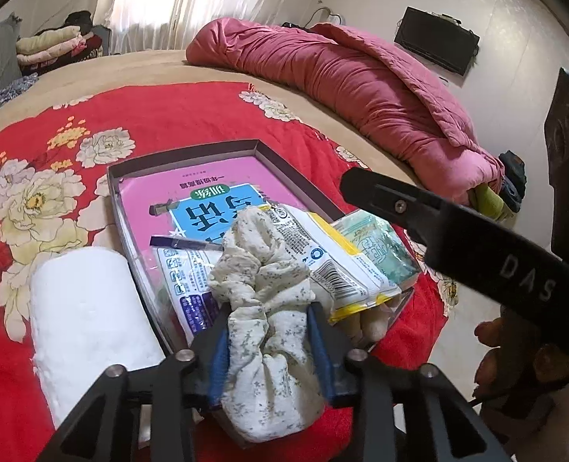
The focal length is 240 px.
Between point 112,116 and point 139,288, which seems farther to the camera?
point 112,116

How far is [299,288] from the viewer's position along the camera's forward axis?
112 millimetres

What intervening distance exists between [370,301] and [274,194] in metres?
0.218

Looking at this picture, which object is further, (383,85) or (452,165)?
(383,85)

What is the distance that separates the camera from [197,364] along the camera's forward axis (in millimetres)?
70

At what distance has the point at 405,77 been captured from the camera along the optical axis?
49.7cm

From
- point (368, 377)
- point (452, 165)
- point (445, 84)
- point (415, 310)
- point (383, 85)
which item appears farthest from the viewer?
point (445, 84)

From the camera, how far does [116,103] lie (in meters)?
0.393

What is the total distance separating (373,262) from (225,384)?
13.2 cm

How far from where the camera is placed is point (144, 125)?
366 millimetres

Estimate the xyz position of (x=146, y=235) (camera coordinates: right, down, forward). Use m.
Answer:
(-0.135, 0.003, 0.210)

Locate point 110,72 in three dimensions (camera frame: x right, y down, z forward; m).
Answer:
(-0.675, -0.652, 0.619)

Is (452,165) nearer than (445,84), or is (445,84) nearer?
(452,165)

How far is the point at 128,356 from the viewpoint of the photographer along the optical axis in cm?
8.8

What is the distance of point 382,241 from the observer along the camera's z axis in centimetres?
17.8

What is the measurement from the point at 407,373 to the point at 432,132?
2.032ft

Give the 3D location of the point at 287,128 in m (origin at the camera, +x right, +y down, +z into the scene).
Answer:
(0.008, -0.220, 0.487)

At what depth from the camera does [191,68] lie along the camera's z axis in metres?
0.777

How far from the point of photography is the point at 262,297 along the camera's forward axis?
0.345ft

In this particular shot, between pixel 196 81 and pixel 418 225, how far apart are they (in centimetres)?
80.0

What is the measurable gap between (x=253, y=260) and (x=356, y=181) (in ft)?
0.195

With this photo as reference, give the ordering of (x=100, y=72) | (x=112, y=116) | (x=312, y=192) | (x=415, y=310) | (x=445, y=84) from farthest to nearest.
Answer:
(x=445, y=84) > (x=100, y=72) > (x=112, y=116) > (x=312, y=192) > (x=415, y=310)

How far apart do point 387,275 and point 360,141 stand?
0.529 metres
